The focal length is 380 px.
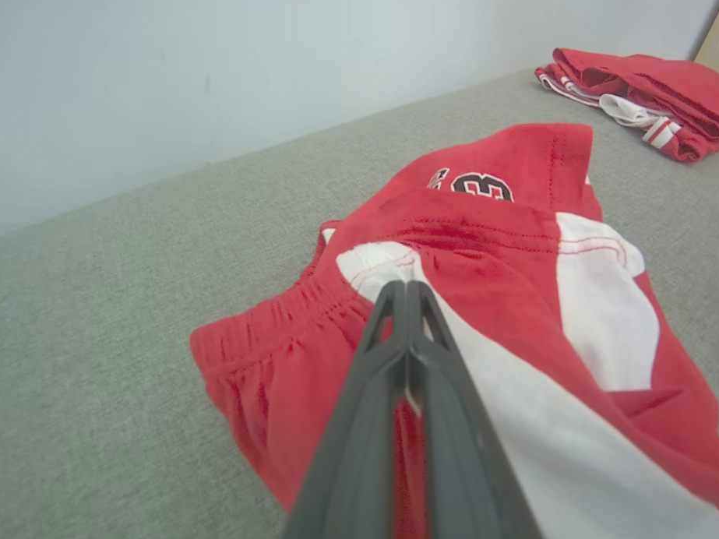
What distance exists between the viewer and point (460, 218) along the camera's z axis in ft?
0.481

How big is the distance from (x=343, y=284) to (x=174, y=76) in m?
0.381

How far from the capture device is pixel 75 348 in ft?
0.569

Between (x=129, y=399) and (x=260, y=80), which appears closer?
(x=129, y=399)

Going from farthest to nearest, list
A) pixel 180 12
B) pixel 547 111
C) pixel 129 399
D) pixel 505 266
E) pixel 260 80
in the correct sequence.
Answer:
pixel 260 80
pixel 180 12
pixel 547 111
pixel 129 399
pixel 505 266

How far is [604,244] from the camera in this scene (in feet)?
0.485

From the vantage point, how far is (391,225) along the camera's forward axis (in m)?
0.149

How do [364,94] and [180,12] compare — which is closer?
[180,12]

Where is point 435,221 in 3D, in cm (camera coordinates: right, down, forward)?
(3.0, -1.9, 14.6)

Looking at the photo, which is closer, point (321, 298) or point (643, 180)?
point (321, 298)

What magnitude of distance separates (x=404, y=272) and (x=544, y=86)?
36.8 cm

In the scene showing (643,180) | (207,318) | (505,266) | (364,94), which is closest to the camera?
(505,266)

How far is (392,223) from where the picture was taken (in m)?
0.149

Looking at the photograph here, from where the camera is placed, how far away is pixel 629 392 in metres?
0.119

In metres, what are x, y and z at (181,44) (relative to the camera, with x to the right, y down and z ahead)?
(-0.174, -0.223, 0.387)

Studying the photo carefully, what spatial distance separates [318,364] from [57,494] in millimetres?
105

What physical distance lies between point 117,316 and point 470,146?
7.48 inches

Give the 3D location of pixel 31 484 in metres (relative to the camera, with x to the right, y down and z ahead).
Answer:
(-0.116, 0.076, 0.134)

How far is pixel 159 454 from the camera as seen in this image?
0.139 m

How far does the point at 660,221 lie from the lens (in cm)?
22.5

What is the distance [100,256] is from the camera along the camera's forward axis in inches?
8.58

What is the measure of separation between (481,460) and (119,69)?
0.457 metres

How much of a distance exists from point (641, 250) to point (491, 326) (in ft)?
0.526
